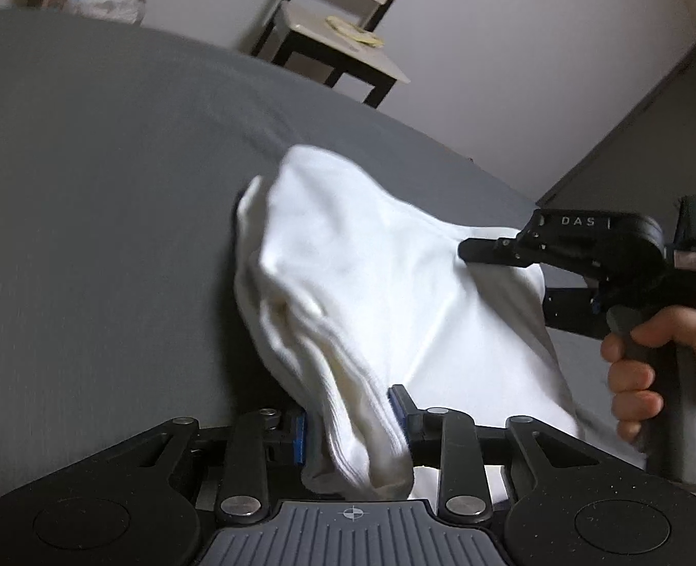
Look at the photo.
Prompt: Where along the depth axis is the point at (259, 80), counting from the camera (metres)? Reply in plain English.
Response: The depth is 0.338m.

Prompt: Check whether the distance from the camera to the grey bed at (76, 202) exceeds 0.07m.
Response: yep

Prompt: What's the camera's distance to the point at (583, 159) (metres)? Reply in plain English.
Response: 2.250m from the camera.

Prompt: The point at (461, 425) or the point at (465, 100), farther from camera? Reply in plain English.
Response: I'd go with the point at (465, 100).

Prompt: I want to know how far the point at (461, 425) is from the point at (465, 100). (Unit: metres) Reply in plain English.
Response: Roughly 2.026m.

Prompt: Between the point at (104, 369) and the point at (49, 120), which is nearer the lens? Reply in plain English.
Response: the point at (104, 369)

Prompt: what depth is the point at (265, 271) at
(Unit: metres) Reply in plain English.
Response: Around 0.137m.

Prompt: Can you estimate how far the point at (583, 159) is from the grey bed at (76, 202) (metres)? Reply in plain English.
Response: Close to 2.888m.

